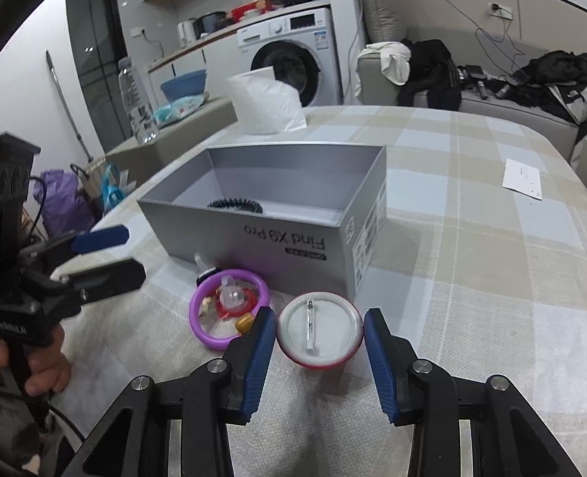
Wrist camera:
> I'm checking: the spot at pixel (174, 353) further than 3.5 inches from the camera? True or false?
True
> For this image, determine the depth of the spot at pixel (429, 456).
0.039 metres
